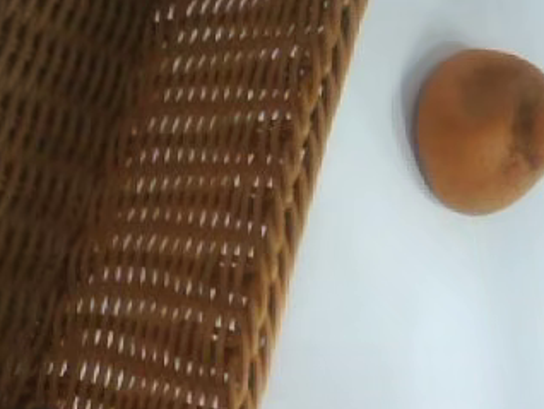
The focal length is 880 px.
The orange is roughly 83 millimetres across.
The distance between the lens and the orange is 437 millimetres.
